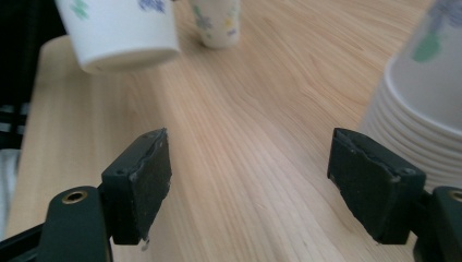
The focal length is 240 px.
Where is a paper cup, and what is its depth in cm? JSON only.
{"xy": [121, 31], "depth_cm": 11.2}
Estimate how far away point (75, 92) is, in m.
0.309
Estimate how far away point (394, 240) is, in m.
0.071
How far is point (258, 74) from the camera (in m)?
0.286
